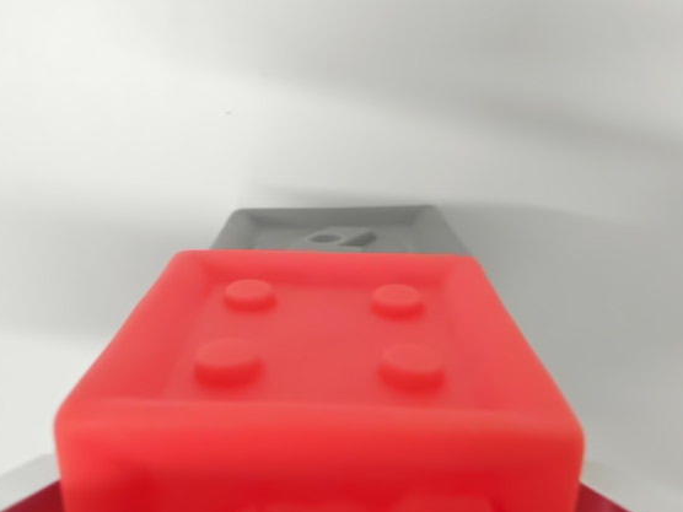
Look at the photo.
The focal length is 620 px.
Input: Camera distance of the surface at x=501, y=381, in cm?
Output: 7.6 cm.
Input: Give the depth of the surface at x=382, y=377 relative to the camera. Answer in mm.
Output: 76 mm.
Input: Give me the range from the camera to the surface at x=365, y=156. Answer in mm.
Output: 161 mm.
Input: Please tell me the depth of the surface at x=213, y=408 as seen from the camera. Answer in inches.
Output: 2.7 in.
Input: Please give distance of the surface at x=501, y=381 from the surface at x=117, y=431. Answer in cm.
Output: 4.5 cm.
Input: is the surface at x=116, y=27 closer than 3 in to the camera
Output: No.
